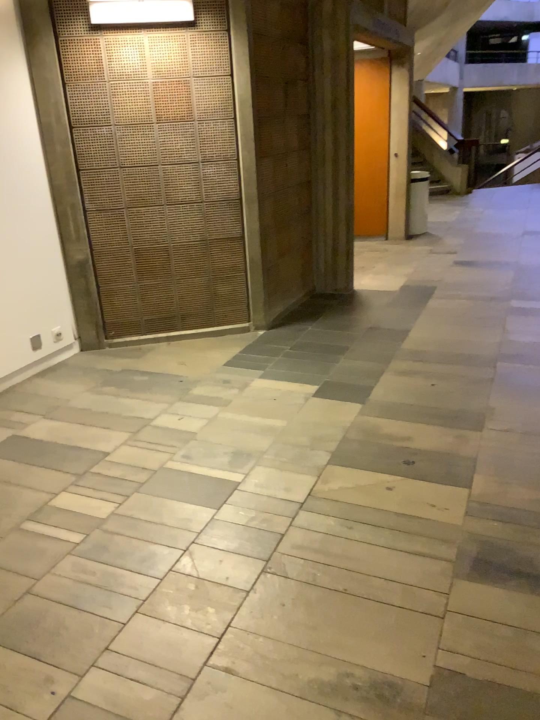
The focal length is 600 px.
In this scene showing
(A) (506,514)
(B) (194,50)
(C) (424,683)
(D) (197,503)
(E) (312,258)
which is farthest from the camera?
(E) (312,258)

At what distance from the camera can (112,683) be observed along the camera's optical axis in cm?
165

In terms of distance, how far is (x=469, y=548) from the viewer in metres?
2.07

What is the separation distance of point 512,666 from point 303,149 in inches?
154

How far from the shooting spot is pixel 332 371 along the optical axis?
11.9ft

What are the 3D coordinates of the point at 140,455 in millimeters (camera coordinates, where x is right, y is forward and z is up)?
(-599, 2799, -484)

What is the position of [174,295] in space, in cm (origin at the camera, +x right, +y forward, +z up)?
(-67, 422, 40)

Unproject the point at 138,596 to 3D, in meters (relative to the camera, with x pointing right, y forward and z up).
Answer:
(-0.43, 1.94, -0.79)

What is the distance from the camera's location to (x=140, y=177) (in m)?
3.90

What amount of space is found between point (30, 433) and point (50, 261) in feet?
3.99

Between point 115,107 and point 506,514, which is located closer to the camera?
point 506,514

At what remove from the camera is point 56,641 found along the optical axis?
1792 mm

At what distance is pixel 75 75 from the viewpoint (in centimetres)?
361

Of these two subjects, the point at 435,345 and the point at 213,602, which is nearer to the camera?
the point at 213,602

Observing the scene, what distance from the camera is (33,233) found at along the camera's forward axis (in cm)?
365

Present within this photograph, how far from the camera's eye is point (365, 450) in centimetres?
274

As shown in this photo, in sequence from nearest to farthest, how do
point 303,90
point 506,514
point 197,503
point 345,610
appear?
point 345,610 → point 506,514 → point 197,503 → point 303,90

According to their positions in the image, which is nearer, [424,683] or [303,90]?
[424,683]

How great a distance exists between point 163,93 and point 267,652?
3.28 m

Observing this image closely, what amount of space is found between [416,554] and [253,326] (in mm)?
2609

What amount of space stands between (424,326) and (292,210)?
1372mm

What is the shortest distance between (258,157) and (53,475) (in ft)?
8.92

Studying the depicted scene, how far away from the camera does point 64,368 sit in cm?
388
